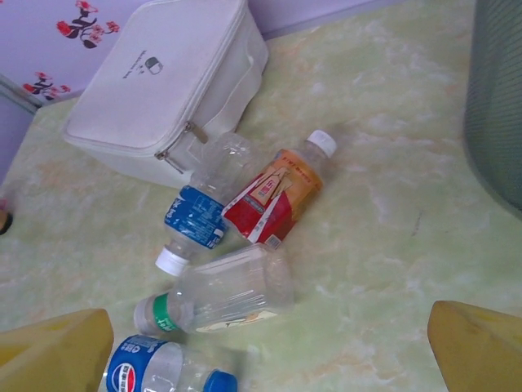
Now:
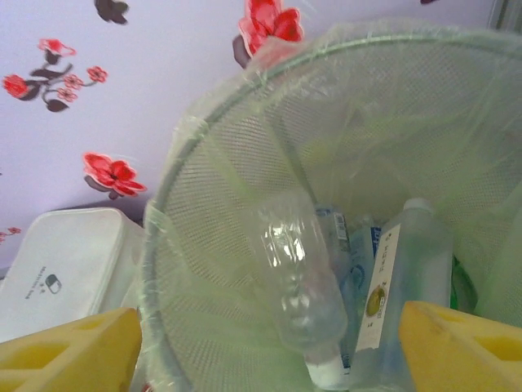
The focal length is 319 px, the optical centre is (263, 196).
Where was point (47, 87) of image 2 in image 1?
out of view
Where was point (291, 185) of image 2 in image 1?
out of view
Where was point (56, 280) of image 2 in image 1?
[157, 62]
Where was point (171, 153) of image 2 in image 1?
out of view
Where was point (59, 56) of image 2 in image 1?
out of view
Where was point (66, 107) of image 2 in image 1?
out of view
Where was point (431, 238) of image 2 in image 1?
out of view
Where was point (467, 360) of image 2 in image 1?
on the gripper
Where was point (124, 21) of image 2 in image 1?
out of view
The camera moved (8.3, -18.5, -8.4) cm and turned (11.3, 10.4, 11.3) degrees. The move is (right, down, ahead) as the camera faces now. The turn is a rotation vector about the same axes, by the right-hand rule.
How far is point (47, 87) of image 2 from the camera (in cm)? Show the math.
Match in image 1: out of view, so can't triangulate
Depth by eye ≈ 38.6 cm
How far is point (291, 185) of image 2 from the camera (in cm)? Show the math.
Match in image 1: out of view, so can't triangulate
Depth by eye ≈ 33.3 cm
